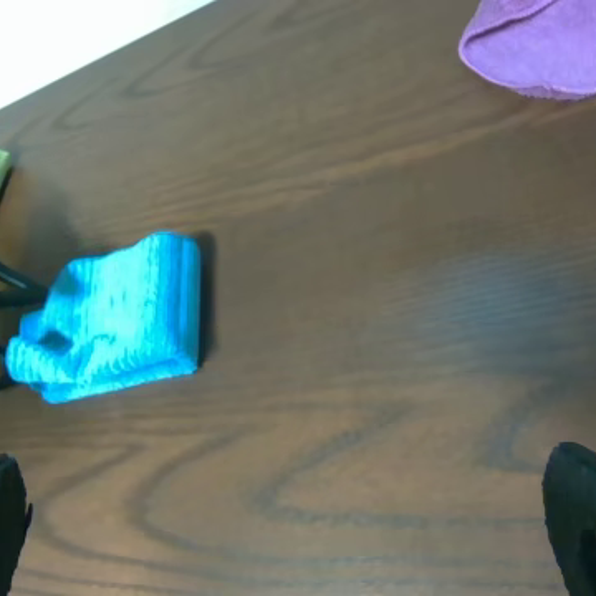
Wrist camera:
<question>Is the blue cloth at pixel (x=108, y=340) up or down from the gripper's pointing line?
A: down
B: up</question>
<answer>A</answer>
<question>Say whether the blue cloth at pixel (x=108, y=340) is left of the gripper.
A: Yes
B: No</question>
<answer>A</answer>
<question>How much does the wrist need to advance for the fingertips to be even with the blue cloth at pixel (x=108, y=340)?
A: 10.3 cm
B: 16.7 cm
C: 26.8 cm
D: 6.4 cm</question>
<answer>C</answer>
